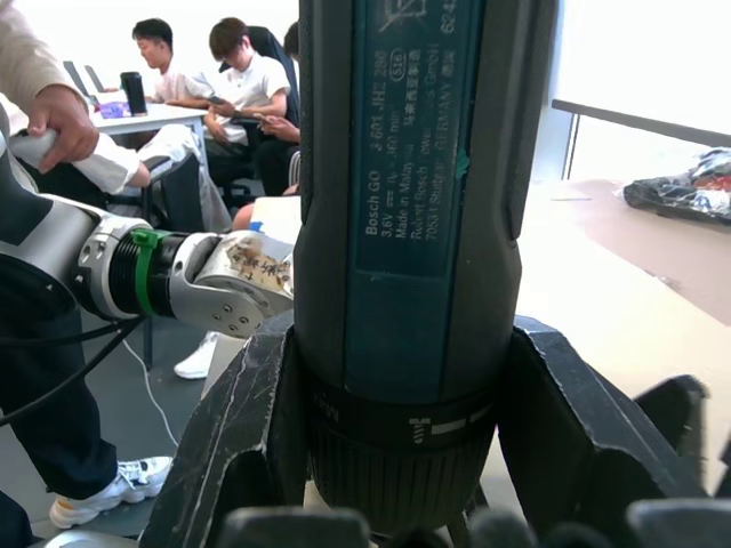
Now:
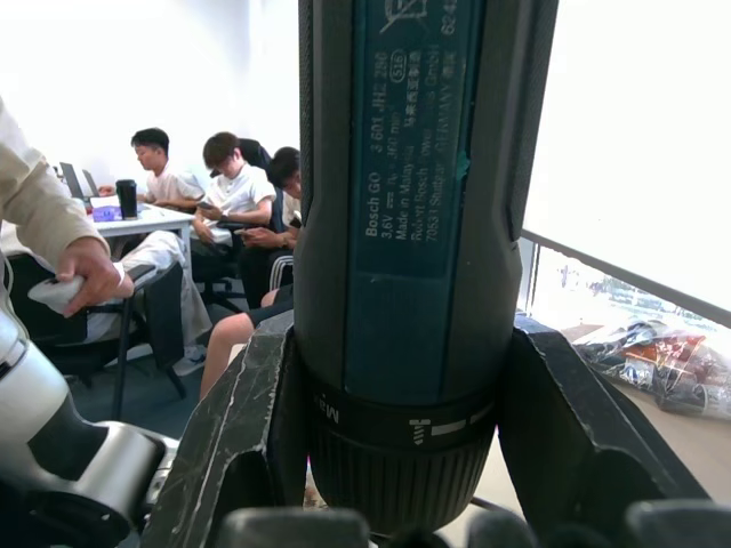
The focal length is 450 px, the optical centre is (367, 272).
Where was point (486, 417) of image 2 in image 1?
on the gripper
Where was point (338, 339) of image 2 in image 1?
on the gripper
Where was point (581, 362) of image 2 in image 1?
on the gripper
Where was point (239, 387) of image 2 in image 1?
on the gripper
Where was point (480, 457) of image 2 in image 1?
on the gripper
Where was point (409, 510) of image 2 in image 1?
on the gripper
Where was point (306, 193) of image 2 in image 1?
on the gripper
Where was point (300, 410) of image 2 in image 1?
on the gripper
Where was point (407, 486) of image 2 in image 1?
on the gripper
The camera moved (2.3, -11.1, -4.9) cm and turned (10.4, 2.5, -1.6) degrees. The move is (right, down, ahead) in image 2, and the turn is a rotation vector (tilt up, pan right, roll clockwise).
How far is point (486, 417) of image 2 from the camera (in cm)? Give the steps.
In image 1: it moves with the camera, so can't triangulate
Depth ~ 7.8 cm
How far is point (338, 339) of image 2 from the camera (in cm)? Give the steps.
In image 1: it moves with the camera, so can't triangulate
Depth ~ 6.9 cm
